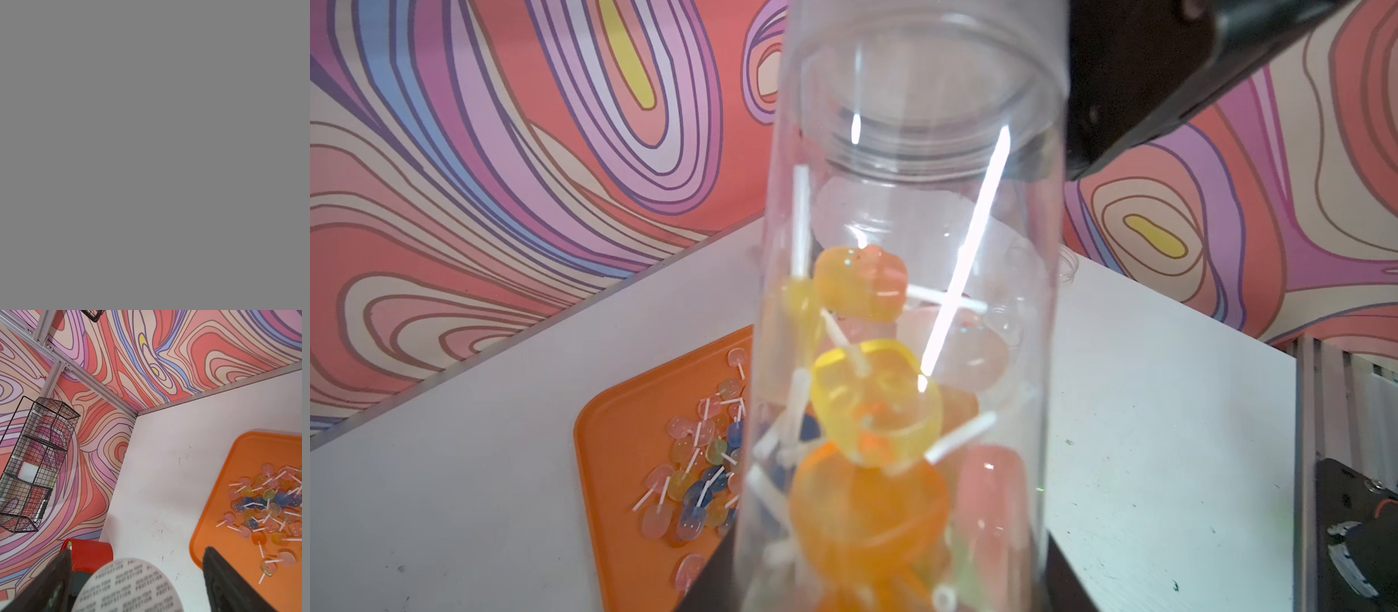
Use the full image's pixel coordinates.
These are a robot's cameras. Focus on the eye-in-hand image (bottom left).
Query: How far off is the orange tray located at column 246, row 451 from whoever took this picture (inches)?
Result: 16.0 inches
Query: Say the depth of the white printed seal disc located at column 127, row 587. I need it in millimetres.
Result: 79 millimetres
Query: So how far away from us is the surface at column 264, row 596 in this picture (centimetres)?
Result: 30.2 centimetres
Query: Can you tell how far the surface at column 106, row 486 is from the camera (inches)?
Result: 30.8 inches
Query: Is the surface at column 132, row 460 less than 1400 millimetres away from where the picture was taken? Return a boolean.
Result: true
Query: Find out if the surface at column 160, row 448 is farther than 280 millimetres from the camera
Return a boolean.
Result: true
